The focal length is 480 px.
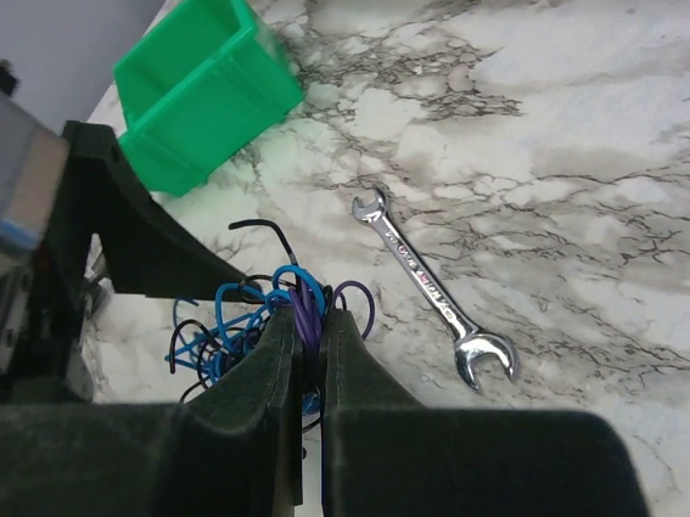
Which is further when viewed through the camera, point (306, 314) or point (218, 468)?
point (306, 314)

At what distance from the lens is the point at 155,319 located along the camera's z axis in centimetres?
38.3

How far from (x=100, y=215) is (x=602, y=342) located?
22.7 cm

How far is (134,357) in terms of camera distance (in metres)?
0.378

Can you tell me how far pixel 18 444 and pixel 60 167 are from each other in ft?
0.345

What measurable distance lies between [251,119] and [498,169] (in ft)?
0.679

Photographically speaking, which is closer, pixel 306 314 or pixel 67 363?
pixel 306 314

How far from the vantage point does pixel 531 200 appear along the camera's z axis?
0.258m

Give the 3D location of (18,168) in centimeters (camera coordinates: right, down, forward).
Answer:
(-7.4, -2.0, 10.6)

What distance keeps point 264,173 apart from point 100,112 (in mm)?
351

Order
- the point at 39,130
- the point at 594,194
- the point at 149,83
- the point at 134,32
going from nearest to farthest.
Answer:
the point at 39,130, the point at 594,194, the point at 149,83, the point at 134,32

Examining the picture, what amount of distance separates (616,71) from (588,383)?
0.562 ft

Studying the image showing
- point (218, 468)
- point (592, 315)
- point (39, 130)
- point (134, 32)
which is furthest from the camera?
point (134, 32)

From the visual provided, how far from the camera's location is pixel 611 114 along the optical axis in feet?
0.830

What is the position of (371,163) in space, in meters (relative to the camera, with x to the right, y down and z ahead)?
(0.018, -0.065, 0.327)

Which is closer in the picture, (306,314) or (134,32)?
(306,314)

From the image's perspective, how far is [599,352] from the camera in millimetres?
213

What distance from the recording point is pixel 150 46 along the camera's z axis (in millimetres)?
414

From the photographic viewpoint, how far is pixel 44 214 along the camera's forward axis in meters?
0.109

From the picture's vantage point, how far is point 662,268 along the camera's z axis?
0.213 m

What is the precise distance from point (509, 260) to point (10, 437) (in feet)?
0.802

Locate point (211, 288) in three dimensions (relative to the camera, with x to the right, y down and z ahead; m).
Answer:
(-0.070, 0.016, 0.250)

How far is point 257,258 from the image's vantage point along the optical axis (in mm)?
348
